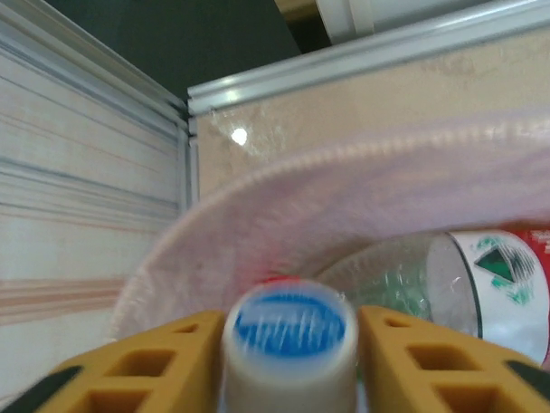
Q1. Are my fingertips within 0.3 inches of the blue-capped bottle at (x=289, y=328)?
(A) No
(B) Yes
A1. A

